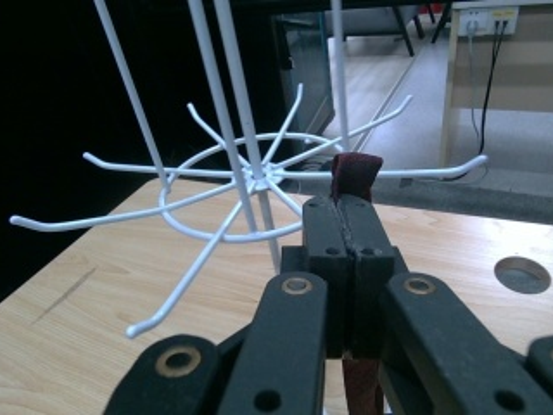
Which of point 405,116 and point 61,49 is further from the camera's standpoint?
point 405,116

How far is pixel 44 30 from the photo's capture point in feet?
3.36

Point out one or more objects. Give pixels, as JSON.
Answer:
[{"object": "strap", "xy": [355, 173]}]

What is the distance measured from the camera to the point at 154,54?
143.6 cm

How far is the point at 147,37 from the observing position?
1.40m

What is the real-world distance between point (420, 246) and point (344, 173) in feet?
1.03

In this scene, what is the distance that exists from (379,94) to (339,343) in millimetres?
2534

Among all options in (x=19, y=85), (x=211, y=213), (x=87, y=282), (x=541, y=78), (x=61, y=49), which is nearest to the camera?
(x=87, y=282)

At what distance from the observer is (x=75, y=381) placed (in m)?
0.36

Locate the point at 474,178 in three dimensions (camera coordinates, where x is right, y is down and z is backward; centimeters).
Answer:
(85.0, -12.3, -154.8)

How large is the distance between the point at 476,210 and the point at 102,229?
1.32 meters

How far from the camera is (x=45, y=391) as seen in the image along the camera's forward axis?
357 mm

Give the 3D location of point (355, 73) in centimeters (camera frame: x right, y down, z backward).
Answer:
(60.2, -101.8, -281.3)

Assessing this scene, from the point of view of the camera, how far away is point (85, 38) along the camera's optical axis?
1134 millimetres

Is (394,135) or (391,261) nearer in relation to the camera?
(391,261)

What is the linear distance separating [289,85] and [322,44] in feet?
1.55

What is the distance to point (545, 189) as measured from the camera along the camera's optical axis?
55.31 inches

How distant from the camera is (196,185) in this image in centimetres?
60.8
